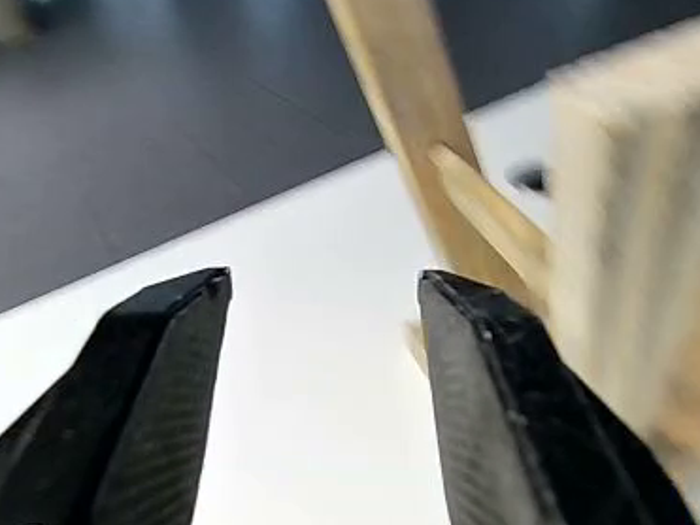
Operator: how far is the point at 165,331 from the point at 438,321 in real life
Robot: About 4.0 cm.
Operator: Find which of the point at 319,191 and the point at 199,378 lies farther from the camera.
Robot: The point at 319,191.
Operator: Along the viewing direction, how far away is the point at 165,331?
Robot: About 7.1 cm.
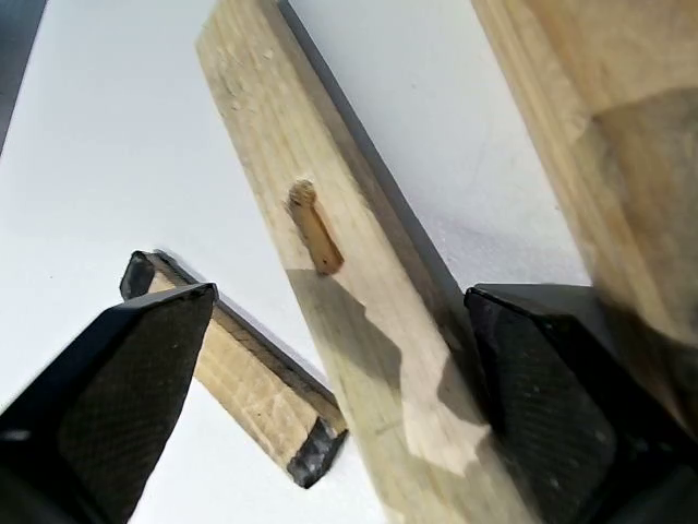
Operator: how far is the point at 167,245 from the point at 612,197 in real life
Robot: About 17.3 cm.
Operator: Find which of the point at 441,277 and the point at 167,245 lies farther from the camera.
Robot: The point at 167,245.
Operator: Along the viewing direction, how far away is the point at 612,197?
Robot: About 8.0 cm.
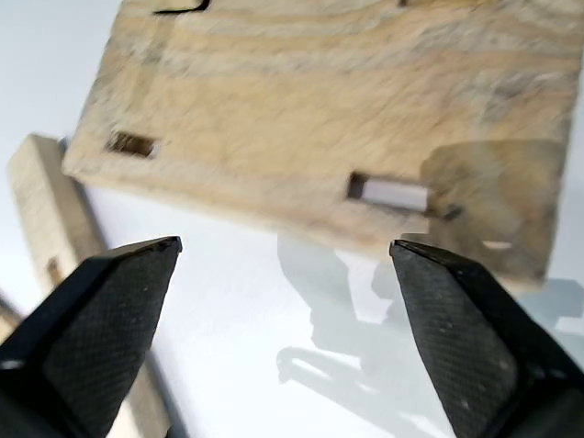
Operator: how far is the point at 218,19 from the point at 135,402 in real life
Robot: About 20.2 cm.
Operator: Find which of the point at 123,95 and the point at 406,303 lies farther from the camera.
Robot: The point at 123,95.
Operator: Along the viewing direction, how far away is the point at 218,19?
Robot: About 15.6 cm.
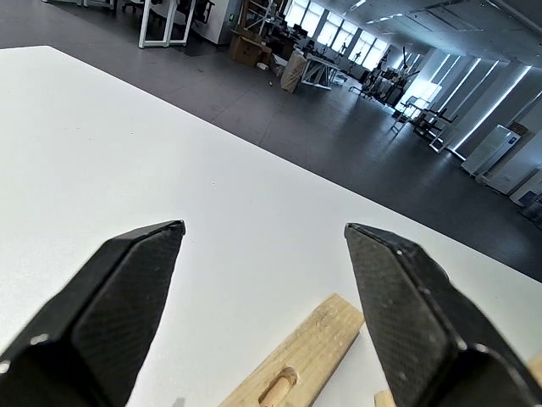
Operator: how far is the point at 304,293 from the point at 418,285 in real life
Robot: About 18.5 cm.
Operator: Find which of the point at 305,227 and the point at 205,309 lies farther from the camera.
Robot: The point at 305,227.
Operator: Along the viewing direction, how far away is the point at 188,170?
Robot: About 30.0 cm.
